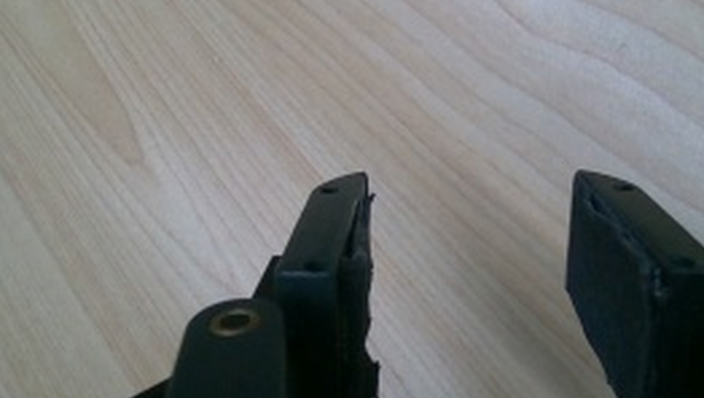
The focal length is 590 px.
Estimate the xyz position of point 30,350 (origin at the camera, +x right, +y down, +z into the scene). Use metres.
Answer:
(-0.092, 0.044, 0.182)

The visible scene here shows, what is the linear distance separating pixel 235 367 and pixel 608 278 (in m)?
0.052

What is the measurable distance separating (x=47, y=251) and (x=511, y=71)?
0.487ft

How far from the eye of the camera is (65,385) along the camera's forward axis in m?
0.175

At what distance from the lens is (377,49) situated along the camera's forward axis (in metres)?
0.168

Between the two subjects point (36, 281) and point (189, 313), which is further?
point (36, 281)

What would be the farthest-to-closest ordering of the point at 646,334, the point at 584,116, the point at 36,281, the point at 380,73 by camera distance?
the point at 36,281
the point at 380,73
the point at 584,116
the point at 646,334

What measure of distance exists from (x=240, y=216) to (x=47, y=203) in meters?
0.068

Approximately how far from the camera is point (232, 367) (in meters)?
0.063

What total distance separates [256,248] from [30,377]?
0.076 meters

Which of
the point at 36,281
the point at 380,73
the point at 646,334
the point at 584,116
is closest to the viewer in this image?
the point at 646,334

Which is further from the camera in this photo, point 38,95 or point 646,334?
point 38,95

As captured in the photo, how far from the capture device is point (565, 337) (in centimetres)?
13.3

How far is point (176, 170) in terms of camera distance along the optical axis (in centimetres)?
18.1

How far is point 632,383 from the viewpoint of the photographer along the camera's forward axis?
0.073 metres

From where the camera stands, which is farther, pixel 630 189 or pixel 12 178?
pixel 12 178

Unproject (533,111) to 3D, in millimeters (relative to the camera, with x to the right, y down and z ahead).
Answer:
(48, -23, 149)

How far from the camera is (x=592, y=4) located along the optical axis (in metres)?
0.150

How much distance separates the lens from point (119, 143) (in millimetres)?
190

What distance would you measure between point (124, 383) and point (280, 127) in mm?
82

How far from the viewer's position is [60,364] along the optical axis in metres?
0.177

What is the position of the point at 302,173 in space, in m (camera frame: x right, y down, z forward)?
(-0.013, -0.007, 0.166)
